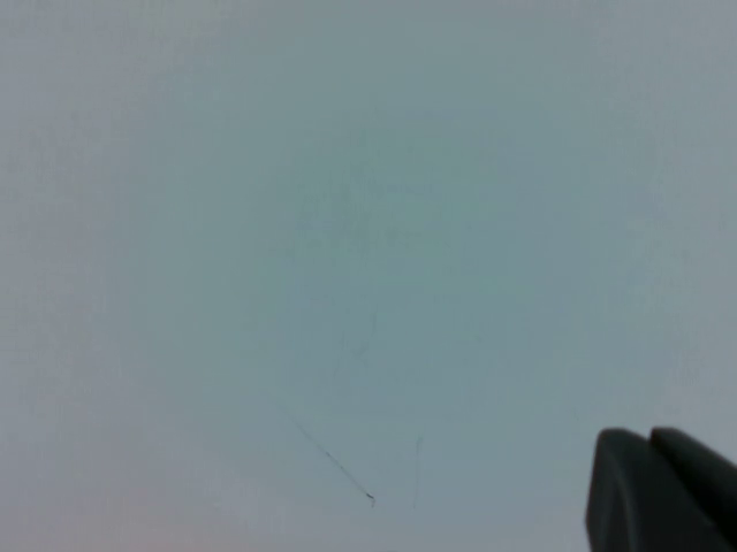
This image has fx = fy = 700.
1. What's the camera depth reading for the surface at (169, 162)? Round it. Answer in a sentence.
Its depth is about 39 cm.
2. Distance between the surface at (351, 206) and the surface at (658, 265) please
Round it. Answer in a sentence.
I get 16 cm.
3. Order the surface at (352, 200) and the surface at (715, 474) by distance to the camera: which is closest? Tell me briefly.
the surface at (715, 474)
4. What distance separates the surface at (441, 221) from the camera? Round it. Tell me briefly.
Estimated at 38 cm.
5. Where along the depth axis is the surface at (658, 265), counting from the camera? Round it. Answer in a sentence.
Its depth is about 37 cm.
